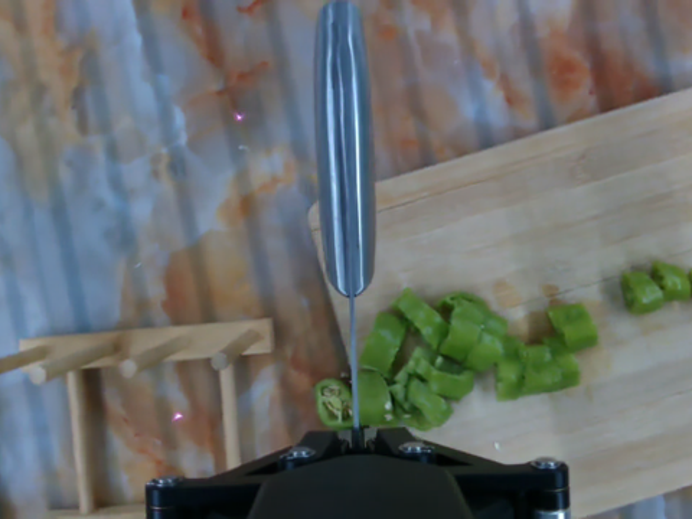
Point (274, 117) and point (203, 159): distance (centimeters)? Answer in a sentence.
That's roughly 5 cm.
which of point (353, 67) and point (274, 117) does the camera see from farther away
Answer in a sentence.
The more distant is point (274, 117).
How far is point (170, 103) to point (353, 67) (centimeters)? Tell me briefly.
Looks like 29 cm.
